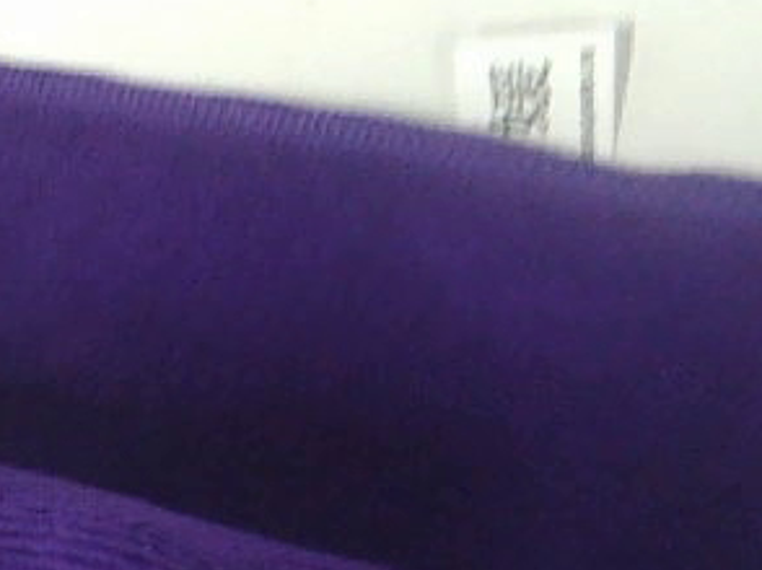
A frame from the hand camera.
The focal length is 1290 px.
The physical width of the small white tag comes out to 18 mm.
The z-distance from the camera to the small white tag is 204 mm.
Tip to tip, the small white tag measures about 27 mm.
The Euclidean distance from the towel at x=343, y=312 to the small white tag at x=545, y=89 measures 48 mm.
